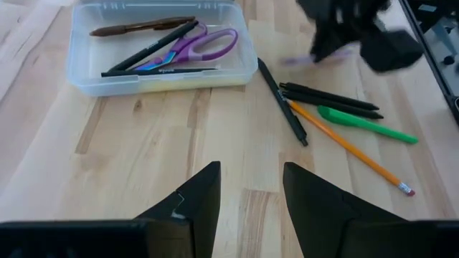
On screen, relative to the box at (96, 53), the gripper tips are lower.
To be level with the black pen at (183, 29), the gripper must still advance 25 cm.
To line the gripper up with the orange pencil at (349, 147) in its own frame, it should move 13 cm to the right and 6 cm down.
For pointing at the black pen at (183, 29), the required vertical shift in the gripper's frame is up.
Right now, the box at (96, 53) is 29 cm from the gripper tips.
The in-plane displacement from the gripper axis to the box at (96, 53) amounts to 18 cm to the left and 5 cm up.
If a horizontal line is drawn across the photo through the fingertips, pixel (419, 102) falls above it.
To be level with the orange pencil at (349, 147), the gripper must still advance 16 cm.
